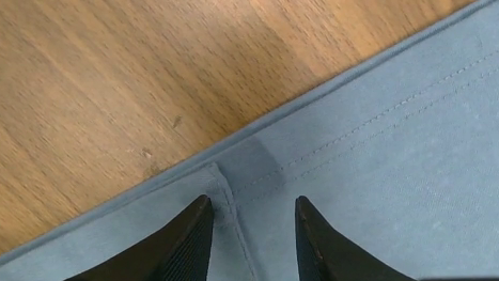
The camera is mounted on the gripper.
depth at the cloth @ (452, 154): 6.5 inches
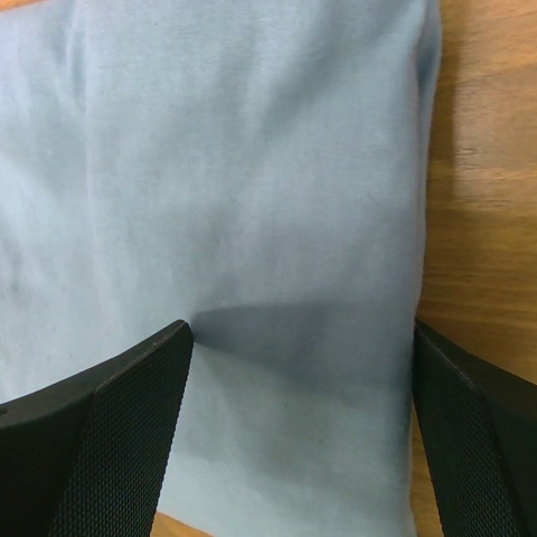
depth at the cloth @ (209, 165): 5.6 inches
